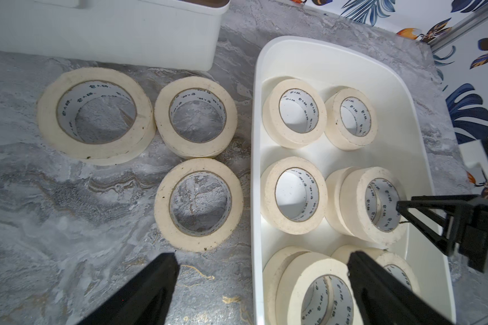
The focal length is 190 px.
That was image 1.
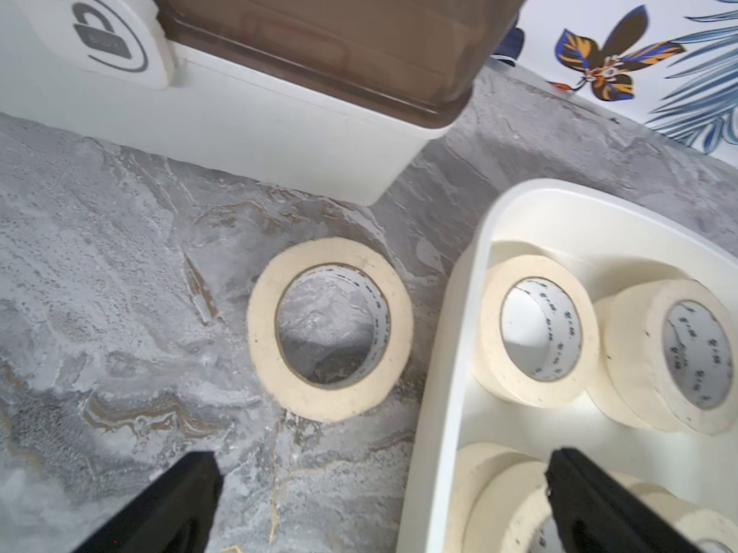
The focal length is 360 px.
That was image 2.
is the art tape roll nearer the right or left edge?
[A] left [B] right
B

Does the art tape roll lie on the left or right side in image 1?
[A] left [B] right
A

